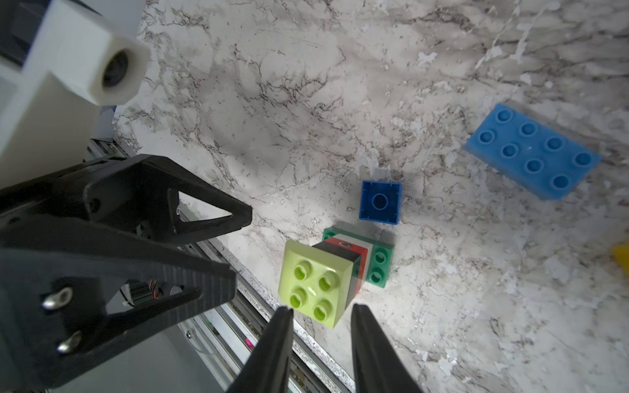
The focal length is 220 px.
Which horizontal direction in the image must a gripper holding the upturned blue square at (381,202) go to deliver it to the long blue brick at (532,151), left or right?
right
Would it be wrong to deny that the long blue brick at (532,151) is to the right of the upturned blue square at (381,202), from the camera's perspective?
yes
Scanning the photo from top to bottom, which of the long blue brick at (532,151) or the lime brick at (317,282) would you reach last?
the lime brick
When handing tools across in bottom-to-top image order, which of the long blue brick at (532,151) or the lime brick at (317,282) passes over last?
the long blue brick
